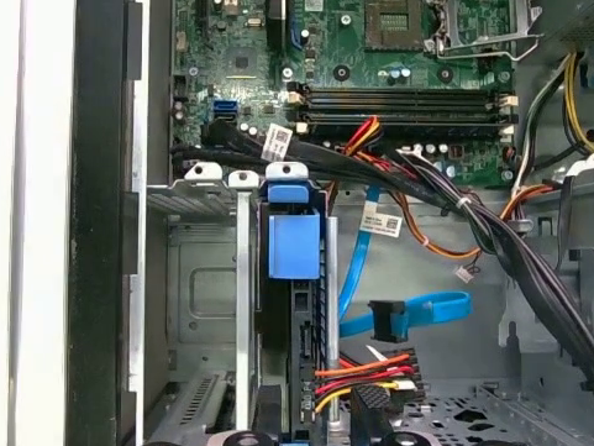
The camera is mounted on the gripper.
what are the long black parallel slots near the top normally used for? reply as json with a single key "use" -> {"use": "holding memory (ram) modules"}
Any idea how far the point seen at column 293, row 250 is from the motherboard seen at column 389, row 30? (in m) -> 0.222 m.
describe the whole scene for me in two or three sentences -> this is a view down into an open computer case, with a green circuit board at the top and a bare metal bay below it. black cable bundles run across the middle, and there are flat blue cables and some orange, red and yellow wires too. a narrow upright part with a bright blue piece on it sits near the center.
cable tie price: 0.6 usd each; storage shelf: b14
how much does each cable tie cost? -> 0.6 usd each
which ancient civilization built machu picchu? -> machu picchu was built by the inca.
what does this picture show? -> it shows the inside of an opened computer with its circuit board, cables and metal frame visible.
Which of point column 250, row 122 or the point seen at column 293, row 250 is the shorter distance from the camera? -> The point seen at column 293, row 250.
